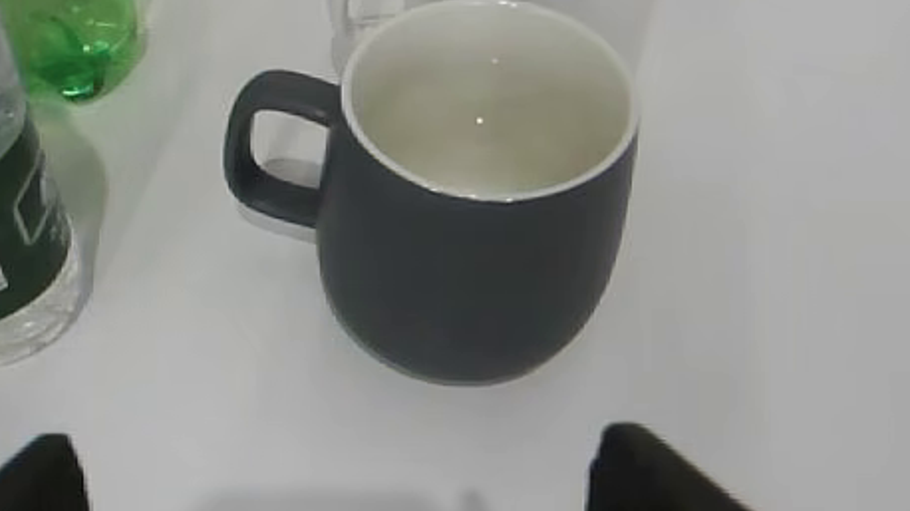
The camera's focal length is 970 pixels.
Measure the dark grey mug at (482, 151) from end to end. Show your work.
Real size ≈ 10.0 cm
Opposite edges: (324, 283), (608, 47)
Apparent size = √((608 − 324)² + (283 − 47)²) = 369 px
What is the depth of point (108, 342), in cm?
29.2
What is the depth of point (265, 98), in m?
0.267
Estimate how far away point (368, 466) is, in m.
0.270
